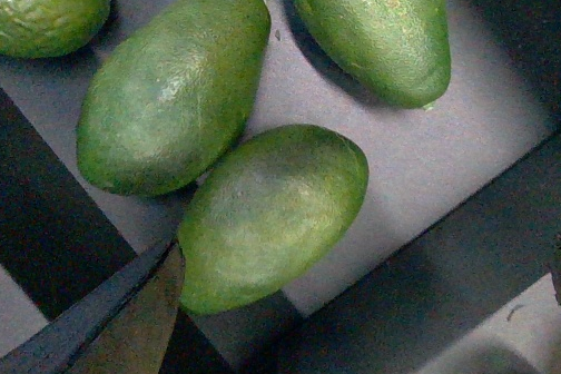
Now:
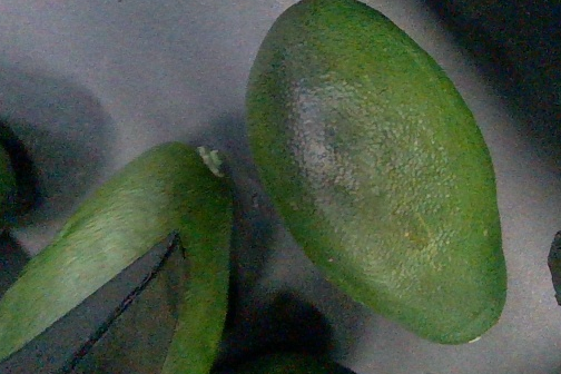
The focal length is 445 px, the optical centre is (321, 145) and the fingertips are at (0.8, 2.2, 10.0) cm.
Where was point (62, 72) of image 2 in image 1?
out of view
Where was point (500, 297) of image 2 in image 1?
[446, 67]
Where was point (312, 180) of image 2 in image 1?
out of view
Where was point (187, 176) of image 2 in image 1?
out of view
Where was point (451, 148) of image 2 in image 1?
out of view
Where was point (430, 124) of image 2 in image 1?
out of view
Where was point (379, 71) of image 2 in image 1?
out of view
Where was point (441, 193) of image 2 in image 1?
out of view
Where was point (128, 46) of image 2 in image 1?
out of view
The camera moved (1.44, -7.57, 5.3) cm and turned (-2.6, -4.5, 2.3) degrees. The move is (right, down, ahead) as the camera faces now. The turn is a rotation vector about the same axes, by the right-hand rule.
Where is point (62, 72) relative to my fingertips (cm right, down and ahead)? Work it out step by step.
In image 1: out of view, so can't triangulate
Depth by eye ≈ 13.6 cm
Right of the camera = (x - centre x) × depth / focal length = (62 - 321) × 13.6 / 445 = -7.9 cm
Down from the camera = (y - centre y) × depth / focal length = (72 - 145) × 13.6 / 445 = -2.2 cm
From the fingertips = (right, down, depth) - fingertips = (-7.9, -2.2, 13.6) - (0.8, 2.2, 10.0) = (-8.7, -4.4, 3.6) cm
Between the fingers? no
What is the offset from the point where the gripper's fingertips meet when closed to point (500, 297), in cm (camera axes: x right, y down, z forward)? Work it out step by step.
In image 1: (446, 67)
Lens distortion: small
Without the rotation = (446, 67) rotated by (2.6, 4.5, -2.3) degrees = (482, 38)
Parallax in y = 38 - 297 = -259 px
Pixels from centre = 38 - 145 = -107 px
Depth = (focal length × move down - pixels from centre × move ahead) / parallax = (445 × (-7.57) - (-107) × 5.3) / (-259) = (-3368.65 - (-567.1)) / (-259) = -2801.55 / (-259) = 10.8 cm
Right of the camera = (x - centre x) × depth / focal length = (500 - 321) × 10.8 / 445 = 4.3 cm
Down from the camera = (y - centre y) × depth / focal length = (297 - 145) × 10.8 / 445 = 3.7 cm
From the fingertips = (right, down, depth) - fingertips = (4.3, 3.7, 10.8) - (0.8, 2.2, 10.0) = (3.5, 1.5, 0.8) cm
Between the fingers? maybe
